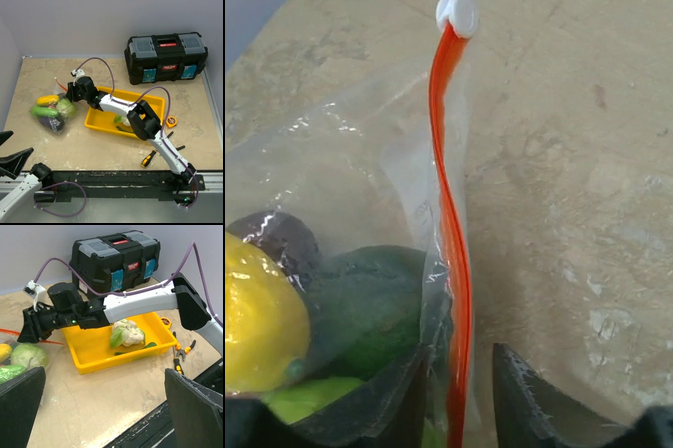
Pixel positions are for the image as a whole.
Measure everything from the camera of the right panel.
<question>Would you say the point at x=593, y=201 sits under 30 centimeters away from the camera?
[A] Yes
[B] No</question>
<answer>A</answer>
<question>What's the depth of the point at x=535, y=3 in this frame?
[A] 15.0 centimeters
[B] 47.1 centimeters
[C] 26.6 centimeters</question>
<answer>C</answer>
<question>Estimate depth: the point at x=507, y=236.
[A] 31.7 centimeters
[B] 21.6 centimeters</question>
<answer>B</answer>
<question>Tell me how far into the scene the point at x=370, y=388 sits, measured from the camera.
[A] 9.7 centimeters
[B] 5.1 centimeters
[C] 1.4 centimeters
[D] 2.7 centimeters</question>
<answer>A</answer>
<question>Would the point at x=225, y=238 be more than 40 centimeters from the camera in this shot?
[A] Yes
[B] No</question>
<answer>B</answer>
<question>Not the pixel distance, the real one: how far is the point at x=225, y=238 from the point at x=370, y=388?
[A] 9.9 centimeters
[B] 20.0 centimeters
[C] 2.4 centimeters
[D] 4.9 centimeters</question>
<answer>A</answer>
